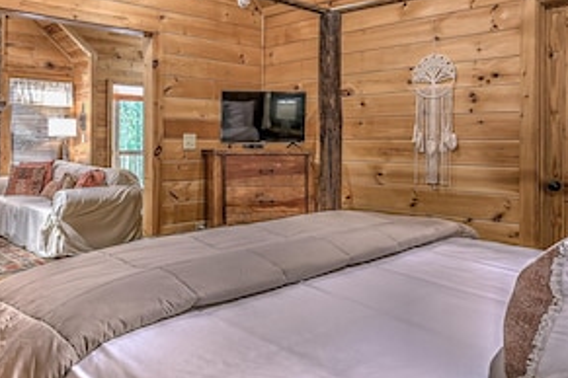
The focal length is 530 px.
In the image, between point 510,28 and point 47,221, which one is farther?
point 47,221

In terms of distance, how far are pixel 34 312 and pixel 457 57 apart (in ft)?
11.4

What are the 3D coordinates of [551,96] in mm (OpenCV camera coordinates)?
(1699, -622, 3692)

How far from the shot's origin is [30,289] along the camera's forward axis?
1.28 meters

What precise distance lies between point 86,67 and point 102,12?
4248mm

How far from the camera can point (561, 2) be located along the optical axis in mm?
3576

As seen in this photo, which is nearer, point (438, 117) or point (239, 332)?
point (239, 332)

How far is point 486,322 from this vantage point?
1372mm

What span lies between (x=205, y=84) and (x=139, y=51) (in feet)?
12.4

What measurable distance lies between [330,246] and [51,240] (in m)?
3.55

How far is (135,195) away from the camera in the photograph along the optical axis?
15.9 feet

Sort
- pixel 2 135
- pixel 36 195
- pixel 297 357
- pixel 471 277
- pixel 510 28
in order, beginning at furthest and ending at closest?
1. pixel 2 135
2. pixel 36 195
3. pixel 510 28
4. pixel 471 277
5. pixel 297 357

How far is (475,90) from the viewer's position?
3863 millimetres

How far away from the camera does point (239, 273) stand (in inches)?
57.3

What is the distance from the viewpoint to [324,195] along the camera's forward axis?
122 inches

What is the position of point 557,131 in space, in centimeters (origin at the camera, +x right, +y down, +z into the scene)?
(172, -39, 370)

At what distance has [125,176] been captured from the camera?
16.3ft

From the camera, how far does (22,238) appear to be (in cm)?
519

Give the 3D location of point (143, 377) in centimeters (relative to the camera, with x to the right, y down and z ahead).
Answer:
(-27, 35, 100)

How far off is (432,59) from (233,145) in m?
1.71

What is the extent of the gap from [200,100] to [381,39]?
1579 millimetres

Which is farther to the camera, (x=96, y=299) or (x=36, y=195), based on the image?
(x=36, y=195)

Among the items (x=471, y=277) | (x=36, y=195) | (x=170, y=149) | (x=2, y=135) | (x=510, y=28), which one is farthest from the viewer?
(x=2, y=135)
